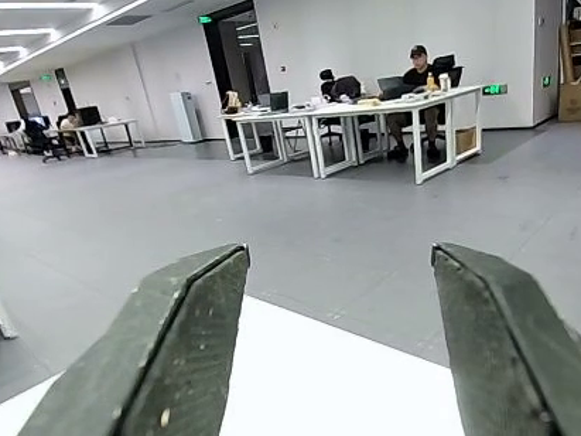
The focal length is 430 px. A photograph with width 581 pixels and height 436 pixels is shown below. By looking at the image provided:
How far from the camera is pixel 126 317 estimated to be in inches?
2.74

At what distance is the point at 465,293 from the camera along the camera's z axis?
76 mm

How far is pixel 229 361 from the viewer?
0.087 metres

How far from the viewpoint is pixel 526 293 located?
2.56 inches

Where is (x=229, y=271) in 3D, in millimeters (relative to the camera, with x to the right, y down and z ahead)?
(-12, 11, 90)

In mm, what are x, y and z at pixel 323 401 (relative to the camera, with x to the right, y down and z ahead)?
(34, 191, 441)

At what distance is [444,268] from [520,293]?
0.024 metres

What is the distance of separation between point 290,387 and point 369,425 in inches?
4.19

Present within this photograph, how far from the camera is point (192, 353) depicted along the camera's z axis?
0.233 ft

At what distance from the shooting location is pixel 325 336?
54.6 cm

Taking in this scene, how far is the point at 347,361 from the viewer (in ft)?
1.609

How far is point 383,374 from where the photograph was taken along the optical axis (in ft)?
1.494

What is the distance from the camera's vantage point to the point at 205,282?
79 mm

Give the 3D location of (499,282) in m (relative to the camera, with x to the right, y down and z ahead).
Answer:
(0.035, 0.011, 0.068)
